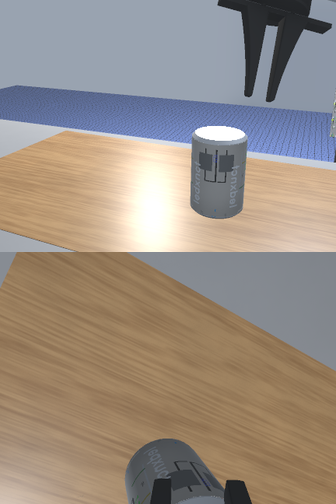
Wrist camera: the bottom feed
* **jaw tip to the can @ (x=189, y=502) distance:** 0.085 meters
